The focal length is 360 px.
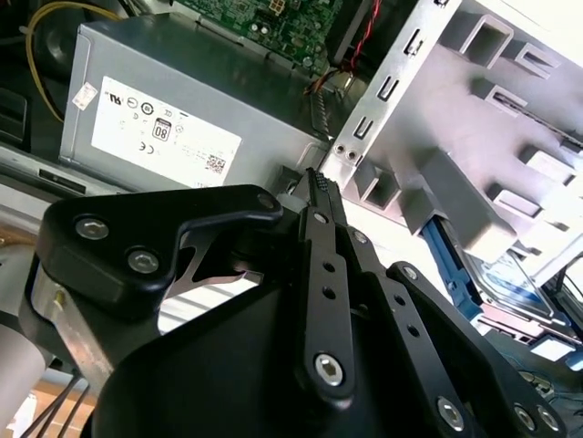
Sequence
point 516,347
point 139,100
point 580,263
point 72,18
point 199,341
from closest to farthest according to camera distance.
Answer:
1. point 199,341
2. point 139,100
3. point 72,18
4. point 580,263
5. point 516,347

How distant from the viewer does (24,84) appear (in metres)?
0.280

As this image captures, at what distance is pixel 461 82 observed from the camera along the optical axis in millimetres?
324

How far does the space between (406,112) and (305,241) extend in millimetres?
282

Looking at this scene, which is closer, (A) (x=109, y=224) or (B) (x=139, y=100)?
(A) (x=109, y=224)

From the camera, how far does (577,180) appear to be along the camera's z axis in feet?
1.173

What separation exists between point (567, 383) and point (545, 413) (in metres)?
2.370

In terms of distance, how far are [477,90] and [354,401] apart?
0.333 meters

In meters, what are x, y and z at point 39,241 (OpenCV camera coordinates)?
(-0.052, 0.005, 0.074)

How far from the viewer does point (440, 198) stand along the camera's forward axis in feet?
1.040

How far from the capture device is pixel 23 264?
41.8 centimetres

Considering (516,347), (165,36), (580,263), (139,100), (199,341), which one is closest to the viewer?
(199,341)

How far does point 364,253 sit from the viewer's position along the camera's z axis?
0.115 meters

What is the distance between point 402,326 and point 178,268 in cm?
5.7

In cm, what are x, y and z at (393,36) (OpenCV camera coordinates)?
(4.7, -8.2, 16.3)

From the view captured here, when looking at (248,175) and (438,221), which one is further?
(438,221)

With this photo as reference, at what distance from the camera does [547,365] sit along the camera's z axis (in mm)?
1760

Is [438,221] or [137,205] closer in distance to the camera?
[137,205]

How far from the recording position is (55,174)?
20.6 cm

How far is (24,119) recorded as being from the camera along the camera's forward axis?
0.660ft

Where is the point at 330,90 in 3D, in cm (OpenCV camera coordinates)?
(3.3, -10.5, 30.0)

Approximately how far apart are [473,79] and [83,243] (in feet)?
1.147
